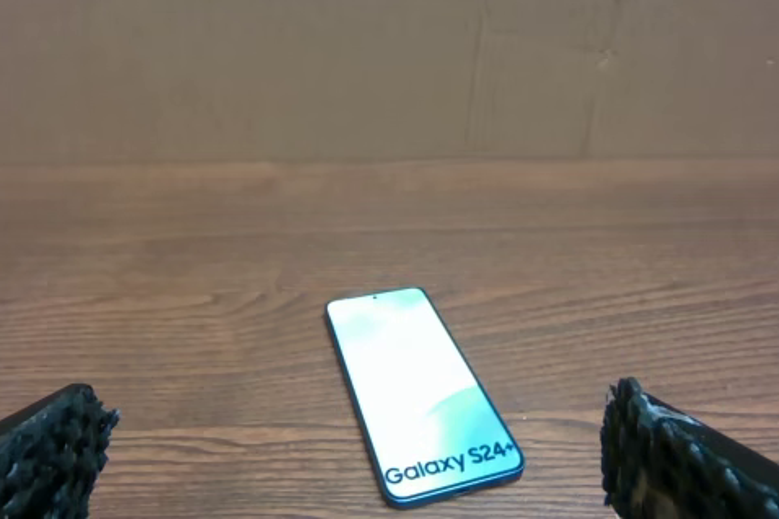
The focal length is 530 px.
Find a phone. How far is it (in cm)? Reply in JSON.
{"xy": [445, 452], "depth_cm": 27.1}
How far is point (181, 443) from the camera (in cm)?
28.4
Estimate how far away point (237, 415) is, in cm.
30.0
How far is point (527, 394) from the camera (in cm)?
31.7
